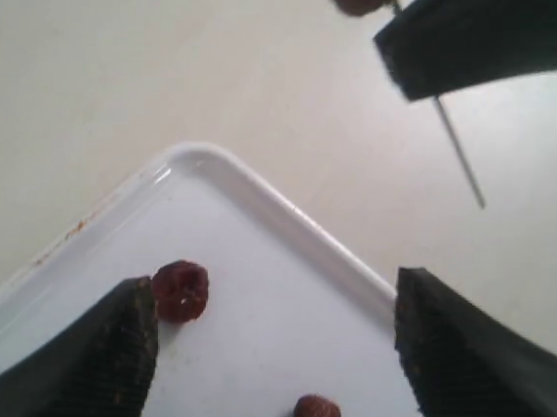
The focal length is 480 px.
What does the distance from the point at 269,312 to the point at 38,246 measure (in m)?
0.120

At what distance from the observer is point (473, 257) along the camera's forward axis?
29.8cm

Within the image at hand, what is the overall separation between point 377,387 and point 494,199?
14.8 cm

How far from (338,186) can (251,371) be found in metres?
0.119

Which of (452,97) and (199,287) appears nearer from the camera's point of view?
(199,287)

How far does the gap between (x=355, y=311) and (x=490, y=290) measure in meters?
0.086

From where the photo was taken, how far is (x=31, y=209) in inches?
9.56

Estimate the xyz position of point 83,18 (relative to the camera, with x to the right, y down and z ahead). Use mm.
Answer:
(-123, -120, 297)

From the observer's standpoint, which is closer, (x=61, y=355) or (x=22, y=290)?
(x=61, y=355)

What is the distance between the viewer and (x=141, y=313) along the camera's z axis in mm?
108

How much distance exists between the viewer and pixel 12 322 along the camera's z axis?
0.217 metres

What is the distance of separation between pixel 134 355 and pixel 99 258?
14.9 centimetres

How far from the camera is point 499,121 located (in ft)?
1.150

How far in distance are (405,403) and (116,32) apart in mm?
273

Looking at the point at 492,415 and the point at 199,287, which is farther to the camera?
the point at 199,287

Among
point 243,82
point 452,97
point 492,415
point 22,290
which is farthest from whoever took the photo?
point 452,97

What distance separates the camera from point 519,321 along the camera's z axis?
0.940 feet

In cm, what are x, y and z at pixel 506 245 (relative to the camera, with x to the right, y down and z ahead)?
(14.3, 2.2, 30.8)

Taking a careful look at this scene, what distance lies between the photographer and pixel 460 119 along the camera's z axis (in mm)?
342

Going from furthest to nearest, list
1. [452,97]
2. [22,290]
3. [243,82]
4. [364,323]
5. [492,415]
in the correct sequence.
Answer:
[452,97] → [243,82] → [364,323] → [22,290] → [492,415]

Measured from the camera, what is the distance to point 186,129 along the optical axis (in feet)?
0.935

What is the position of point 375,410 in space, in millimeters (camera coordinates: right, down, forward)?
(48, 100, 249)

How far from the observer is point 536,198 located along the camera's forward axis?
32.9 centimetres
